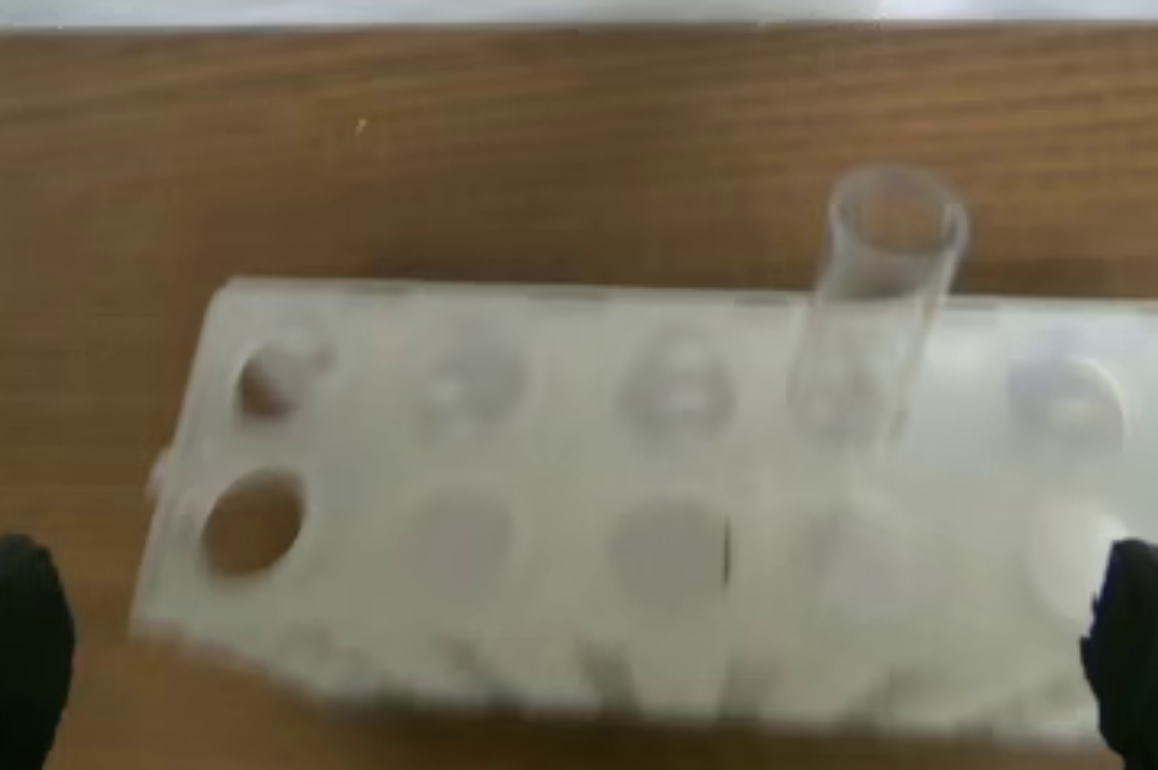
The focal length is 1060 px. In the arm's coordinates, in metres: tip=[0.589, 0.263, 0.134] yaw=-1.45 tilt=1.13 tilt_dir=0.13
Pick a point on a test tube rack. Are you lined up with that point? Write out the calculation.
Test tube rack: at (512, 558)
Spot straight below the gripper: (621, 691)
Error right in the image ≈ -0.016 m
Error up in the image ≈ 0.018 m
Image right, in the arm's axes = (cos(yaw), sin(yaw)) = (cos(-1.45), sin(-1.45)) = (0.121, -0.993)
Image up, in the arm's axes = (-sin(yaw), cos(yaw)) = (0.993, 0.121)
Move = error right · image right + error up · image up = -0.016 · (0.121, -0.993) + 0.018 · (0.993, 0.121) = (0.016, 0.018) m
Goal = tip + move = (0.589, 0.263) + (0.016, 0.018) = (0.605, 0.281) m
Distance to move = √(0.016² + 0.018²) = 0.024 m
Lined up (within 0.02 m)? 0.024 ≥ 0.02, so no
